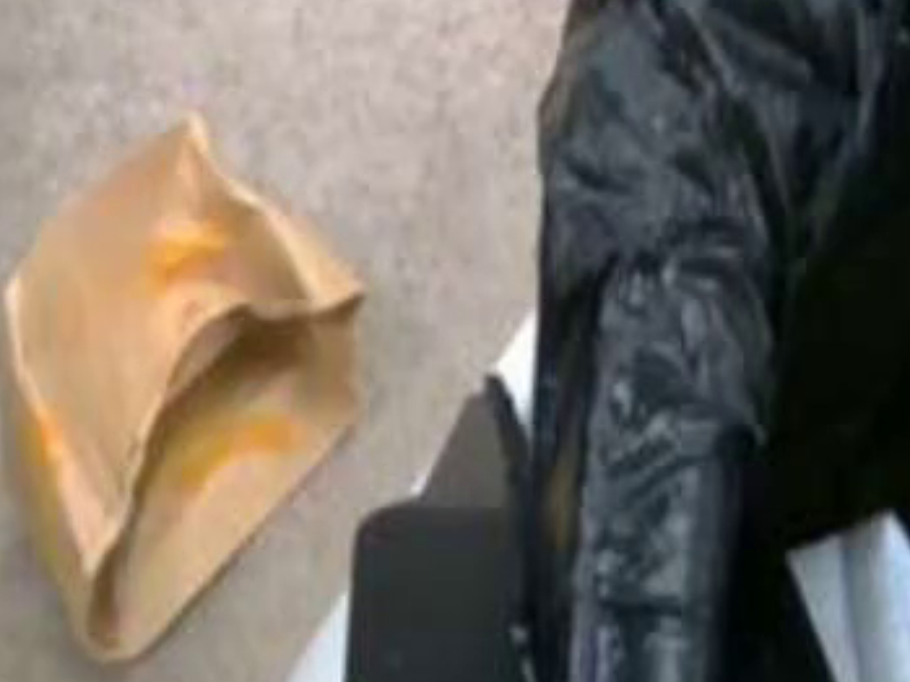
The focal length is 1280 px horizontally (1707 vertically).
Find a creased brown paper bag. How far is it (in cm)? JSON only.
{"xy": [175, 360], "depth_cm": 53.2}
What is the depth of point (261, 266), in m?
0.529
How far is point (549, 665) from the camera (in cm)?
10.3
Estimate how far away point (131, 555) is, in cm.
51.6
